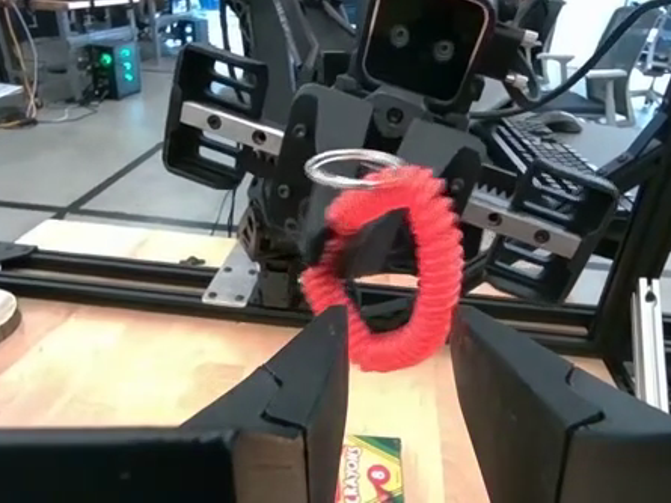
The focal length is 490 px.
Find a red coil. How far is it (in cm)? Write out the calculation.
Location: (386, 351)
Opposite edges: (366, 190), (405, 367)
Apparent span = sqrt((405 - 366)^2 + (367 - 190)^2) = 181 px
Actual span ≈ 4.5 cm
Depth = focal length * actual span / apparent span = 490 * 4.5 / 181 = 12.2 cm
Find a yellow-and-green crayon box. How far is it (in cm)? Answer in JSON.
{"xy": [370, 470], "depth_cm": 38.2}
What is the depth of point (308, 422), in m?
0.06
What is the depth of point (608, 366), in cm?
52.4
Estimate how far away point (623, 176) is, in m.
0.44
